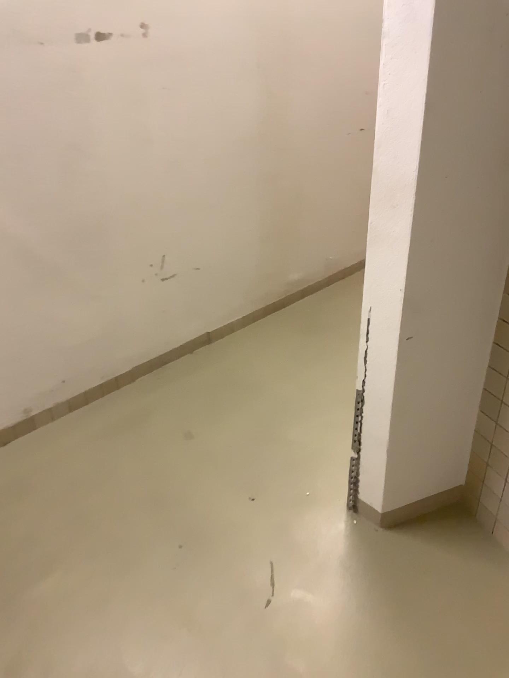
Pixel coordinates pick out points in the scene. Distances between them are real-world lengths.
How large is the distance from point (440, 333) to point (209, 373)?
1.28 metres

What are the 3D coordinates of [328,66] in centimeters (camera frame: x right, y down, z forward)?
(36, -126, 270)

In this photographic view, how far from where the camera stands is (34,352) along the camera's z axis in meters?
2.12

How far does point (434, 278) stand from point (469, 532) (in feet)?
2.76

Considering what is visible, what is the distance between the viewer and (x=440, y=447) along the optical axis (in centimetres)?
168

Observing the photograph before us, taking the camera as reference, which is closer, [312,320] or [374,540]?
[374,540]

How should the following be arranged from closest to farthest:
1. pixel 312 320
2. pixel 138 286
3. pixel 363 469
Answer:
1. pixel 363 469
2. pixel 138 286
3. pixel 312 320

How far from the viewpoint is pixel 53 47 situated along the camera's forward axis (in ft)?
5.88

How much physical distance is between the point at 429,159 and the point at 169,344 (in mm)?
1656

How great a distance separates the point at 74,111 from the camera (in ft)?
6.24

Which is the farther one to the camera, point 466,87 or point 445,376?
point 445,376

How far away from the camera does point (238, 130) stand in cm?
245

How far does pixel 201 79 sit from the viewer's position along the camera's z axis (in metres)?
2.22

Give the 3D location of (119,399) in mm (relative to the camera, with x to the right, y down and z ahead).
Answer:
(-561, 286, 2375)

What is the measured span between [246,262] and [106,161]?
3.07ft

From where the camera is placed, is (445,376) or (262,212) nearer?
(445,376)

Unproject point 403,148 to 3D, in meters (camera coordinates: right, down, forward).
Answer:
(0.32, -0.39, 1.20)

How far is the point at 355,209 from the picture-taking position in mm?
3301

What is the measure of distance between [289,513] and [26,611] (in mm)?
797

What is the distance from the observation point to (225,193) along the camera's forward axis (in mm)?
2533

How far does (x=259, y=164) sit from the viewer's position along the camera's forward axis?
262 cm

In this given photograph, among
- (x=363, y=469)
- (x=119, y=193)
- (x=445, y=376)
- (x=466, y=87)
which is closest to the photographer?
(x=466, y=87)

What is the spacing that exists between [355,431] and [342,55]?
1950 mm
